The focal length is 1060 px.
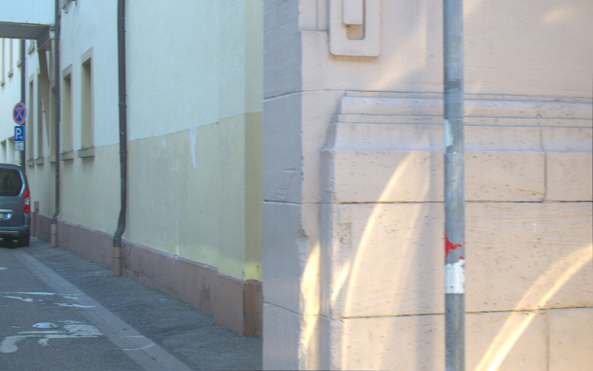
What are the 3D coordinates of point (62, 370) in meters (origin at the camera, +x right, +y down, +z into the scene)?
(-1.52, 1.23, 6.95)

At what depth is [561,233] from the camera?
344 centimetres

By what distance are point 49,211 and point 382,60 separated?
22766mm

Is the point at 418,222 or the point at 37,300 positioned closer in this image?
the point at 418,222

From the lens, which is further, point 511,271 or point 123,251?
point 123,251

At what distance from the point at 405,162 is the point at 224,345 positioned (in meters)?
4.98

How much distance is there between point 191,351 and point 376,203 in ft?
15.6

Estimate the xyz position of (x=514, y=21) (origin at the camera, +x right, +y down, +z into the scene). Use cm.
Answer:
(73, -53, 351)

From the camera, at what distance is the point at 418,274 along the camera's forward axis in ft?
10.8

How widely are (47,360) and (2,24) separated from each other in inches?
622

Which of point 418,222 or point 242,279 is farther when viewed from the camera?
point 242,279

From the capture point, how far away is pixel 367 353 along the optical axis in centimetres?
321

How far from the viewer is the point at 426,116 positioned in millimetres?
3328

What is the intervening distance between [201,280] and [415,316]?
23.1ft

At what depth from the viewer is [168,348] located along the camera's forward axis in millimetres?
7996

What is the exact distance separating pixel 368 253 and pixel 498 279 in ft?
1.39

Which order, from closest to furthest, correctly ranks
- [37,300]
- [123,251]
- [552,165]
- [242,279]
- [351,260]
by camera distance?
[351,260]
[552,165]
[242,279]
[37,300]
[123,251]

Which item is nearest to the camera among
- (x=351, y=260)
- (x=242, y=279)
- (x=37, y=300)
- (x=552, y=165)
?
(x=351, y=260)

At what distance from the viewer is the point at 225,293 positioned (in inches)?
353

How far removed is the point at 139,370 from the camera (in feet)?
23.2

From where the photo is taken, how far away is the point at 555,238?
3.41 m

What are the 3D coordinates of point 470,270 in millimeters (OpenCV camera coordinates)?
(550, 275, 3312)

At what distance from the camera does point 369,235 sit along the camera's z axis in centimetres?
323
